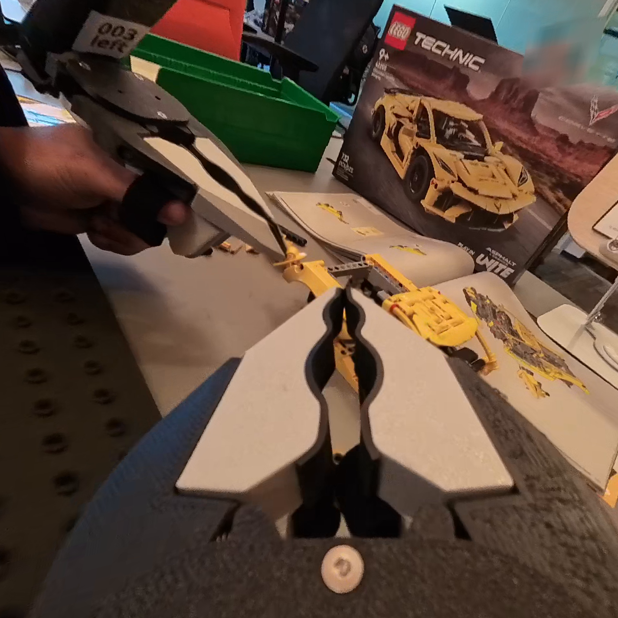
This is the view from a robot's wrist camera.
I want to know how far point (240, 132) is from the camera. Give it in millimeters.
It's roughly 551 millimeters from the lens.
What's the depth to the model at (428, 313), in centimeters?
Roughly 26.7 centimeters.
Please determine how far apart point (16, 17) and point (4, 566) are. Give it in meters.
Straight line: 1.047 meters.
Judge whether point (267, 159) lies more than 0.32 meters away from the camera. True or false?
true
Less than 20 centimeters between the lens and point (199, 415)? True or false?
true
